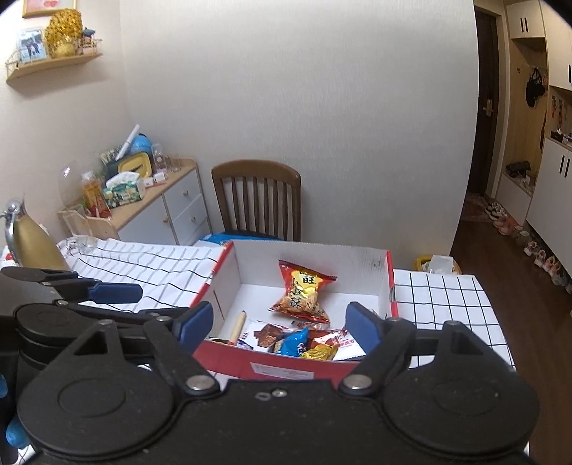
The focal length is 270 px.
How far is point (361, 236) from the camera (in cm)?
124.7
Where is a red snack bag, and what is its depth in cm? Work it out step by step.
Position in the image: (302, 283)
Edges: (297, 317), (309, 269)
Size in the image = √((309 − 297)² + (317 − 269)²) = 49 px
Real size ≈ 8.3 cm
Distance from the camera = focal length × real size ÷ size in the image = 270 × 8.3 ÷ 49 = 45.7 cm
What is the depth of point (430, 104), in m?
0.829
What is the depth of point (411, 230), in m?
1.172
